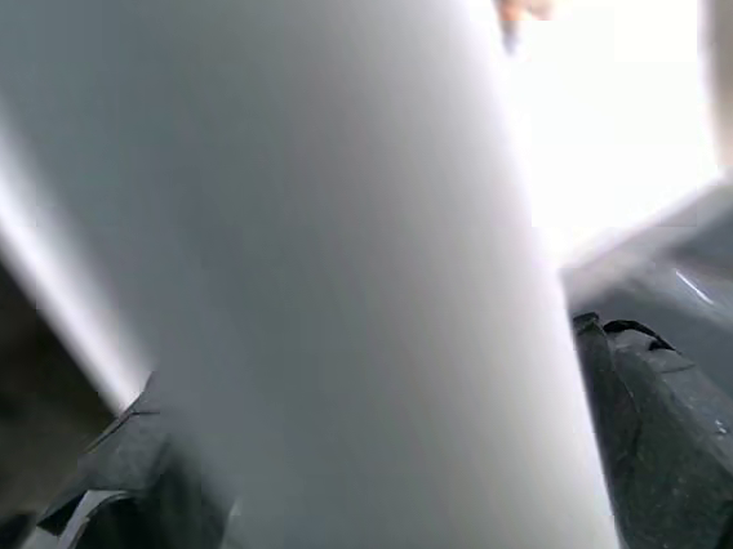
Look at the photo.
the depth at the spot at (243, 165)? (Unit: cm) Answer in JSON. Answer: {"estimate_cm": 4.0}
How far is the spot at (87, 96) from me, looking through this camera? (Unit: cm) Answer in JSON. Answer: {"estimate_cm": 4.6}
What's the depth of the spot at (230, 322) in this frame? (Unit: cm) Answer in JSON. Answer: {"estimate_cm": 4.6}
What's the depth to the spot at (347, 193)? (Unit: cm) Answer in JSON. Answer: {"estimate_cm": 4.1}
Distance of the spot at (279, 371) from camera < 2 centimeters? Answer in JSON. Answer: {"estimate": false}
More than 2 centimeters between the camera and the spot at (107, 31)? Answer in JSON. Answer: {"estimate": true}
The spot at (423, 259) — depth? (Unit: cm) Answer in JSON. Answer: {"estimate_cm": 4.3}
